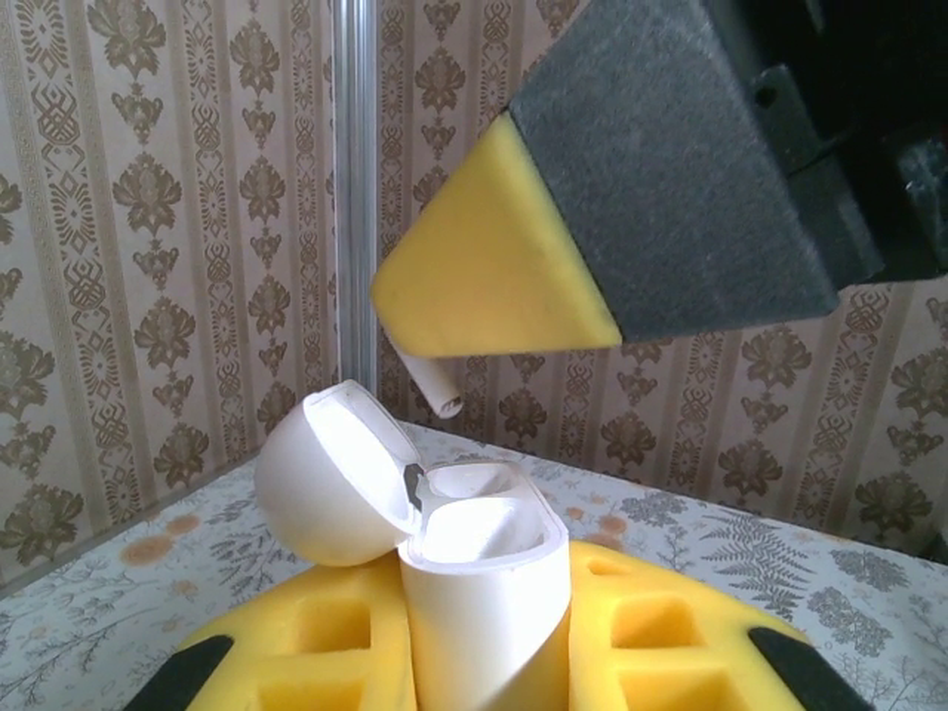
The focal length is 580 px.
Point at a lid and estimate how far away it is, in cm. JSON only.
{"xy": [336, 473], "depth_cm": 6.1}
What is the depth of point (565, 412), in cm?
74.3
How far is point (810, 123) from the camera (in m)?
0.082
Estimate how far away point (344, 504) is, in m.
0.063
